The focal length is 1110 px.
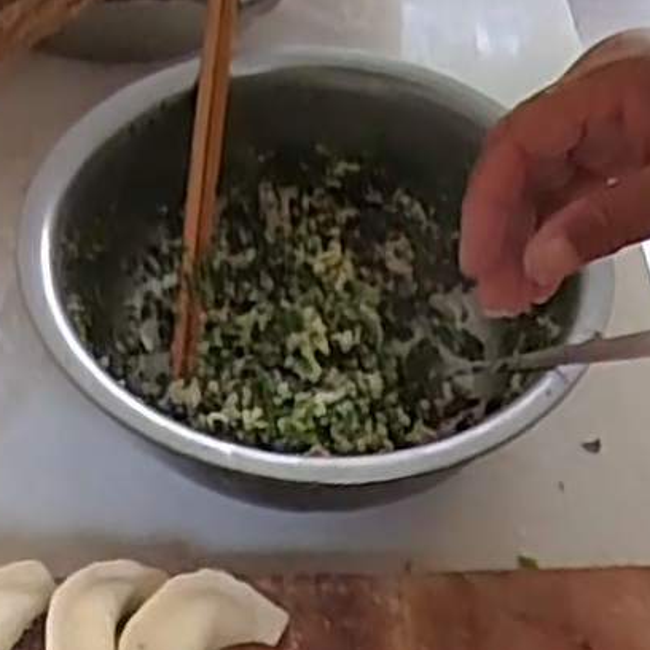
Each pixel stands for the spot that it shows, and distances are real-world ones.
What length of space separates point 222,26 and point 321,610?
30.2 cm

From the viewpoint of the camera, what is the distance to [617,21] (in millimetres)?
1953

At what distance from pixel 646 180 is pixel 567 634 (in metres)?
0.20

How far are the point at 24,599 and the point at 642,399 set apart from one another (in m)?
0.31

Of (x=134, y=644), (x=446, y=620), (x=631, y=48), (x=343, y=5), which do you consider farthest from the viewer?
(x=343, y=5)

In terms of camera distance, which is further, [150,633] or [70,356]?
[70,356]

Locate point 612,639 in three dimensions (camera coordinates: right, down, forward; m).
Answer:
(0.115, 0.126, 0.439)

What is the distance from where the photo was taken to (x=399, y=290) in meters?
0.59

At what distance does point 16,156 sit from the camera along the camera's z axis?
0.66 m

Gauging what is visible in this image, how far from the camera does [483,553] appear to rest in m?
0.53

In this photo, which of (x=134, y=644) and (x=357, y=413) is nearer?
(x=134, y=644)

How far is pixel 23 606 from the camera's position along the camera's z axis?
1.357ft

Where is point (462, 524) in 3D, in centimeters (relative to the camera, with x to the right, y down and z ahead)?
(6.6, 9.6, 53.0)

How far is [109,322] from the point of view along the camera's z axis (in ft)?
1.84

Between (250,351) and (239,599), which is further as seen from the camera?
(250,351)

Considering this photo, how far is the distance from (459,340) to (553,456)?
0.08m

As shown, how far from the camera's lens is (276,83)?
23.21 inches

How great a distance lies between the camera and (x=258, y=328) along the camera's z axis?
547mm

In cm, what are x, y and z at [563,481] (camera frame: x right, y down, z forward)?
(11.7, 7.7, 54.1)

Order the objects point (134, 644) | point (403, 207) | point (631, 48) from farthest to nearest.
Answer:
point (403, 207) > point (134, 644) > point (631, 48)

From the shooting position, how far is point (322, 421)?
482mm

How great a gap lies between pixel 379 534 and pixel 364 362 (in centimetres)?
8.2

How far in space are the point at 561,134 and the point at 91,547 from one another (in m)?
0.29
